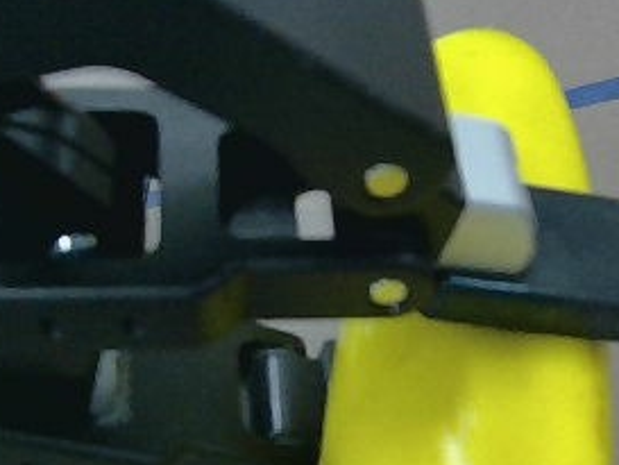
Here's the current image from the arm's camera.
> the point at (280, 184) vs the point at (543, 53), which is further away
Answer in a sentence.
That would be the point at (543, 53).
> For this image, is the point at (354, 393) less than 200mm away from the camera? (Y/N)
Y.
> What is the distance between the point at (543, 53) and the point at (280, 184), measured point to point? Tell me briefly.
About 339mm.
> Depth reading at the point at (112, 130)? Tell me briefly.
Roughly 137mm.
> Tell me how far into the scene the point at (268, 411) sits, measured from the camera. Answer in a sentence.
The point at (268, 411) sits about 158mm away.
> Can you estimate how far the point at (268, 411) is from the point at (80, 44)? Answer in a sentence.
It comes to 72mm.
